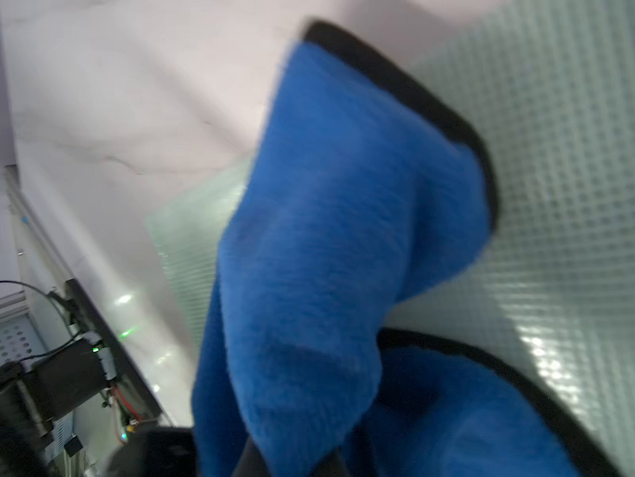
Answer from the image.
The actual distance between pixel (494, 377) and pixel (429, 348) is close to 2.1 centimeters.
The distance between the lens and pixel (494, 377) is 9.7 centimeters.
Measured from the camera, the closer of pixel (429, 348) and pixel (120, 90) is pixel (429, 348).
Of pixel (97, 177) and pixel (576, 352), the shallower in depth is pixel (576, 352).
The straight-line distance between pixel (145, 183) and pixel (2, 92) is 32.5 centimeters.
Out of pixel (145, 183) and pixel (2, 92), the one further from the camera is pixel (2, 92).
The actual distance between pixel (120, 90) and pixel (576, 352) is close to 25.5 centimeters.
